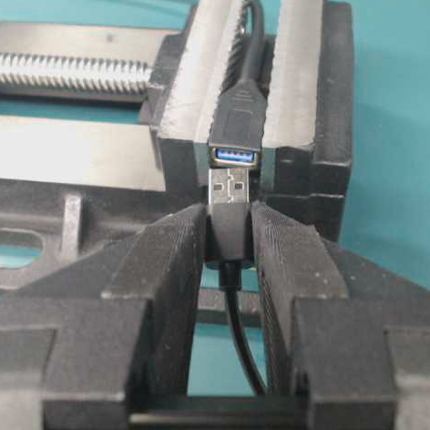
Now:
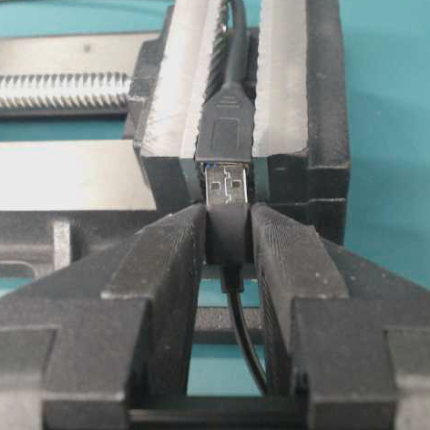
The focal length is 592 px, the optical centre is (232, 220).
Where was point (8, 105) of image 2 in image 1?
[32, 82]
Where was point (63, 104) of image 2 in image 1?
[84, 86]
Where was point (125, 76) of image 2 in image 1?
[146, 65]
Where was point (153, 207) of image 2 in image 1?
[163, 188]
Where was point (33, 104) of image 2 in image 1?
[56, 83]
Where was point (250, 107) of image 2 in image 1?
[262, 102]
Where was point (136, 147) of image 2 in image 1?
[152, 129]
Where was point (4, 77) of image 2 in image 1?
[30, 56]
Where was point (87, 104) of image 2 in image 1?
[107, 88]
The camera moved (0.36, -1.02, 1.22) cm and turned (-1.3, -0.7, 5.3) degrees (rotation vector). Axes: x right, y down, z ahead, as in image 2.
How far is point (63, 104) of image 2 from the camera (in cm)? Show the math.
Match in image 1: (84, 86)
Lens distortion: small
Corrected for the turn = (84, 86) rotated by (1.3, 0.7, -5.3) degrees = (79, 86)
Disparity in y = 86 − 104 = -18 px
Pixels from centre = 86 − 220 = -134 px
Depth = (focal length × move down − pixels from centre × move ahead) ÷ disparity = (592 × (-1.02) − (-134) × 1.22) ÷ (-18) = (-603.84 − (-163.48)) ÷ (-18) = -440.36 ÷ (-18) = 24.5 cm
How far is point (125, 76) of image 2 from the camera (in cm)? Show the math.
Match in image 1: (146, 65)
Lens distortion: small
Corrected for the turn = (146, 65) rotated by (1.3, 0.7, -5.3) degrees = (138, 59)
Disparity in y = 59 − 76 = -17 px
Pixels from centre = 59 − 220 = -161 px
Depth = (focal length × move down − pixels from centre × move ahead) ÷ disparity = (592 × (-1.02) − (-161) × 1.22) ÷ (-17) = (-603.84 − (-196.42)) ÷ (-17) = -407.42 ÷ (-17) = 24.0 cm
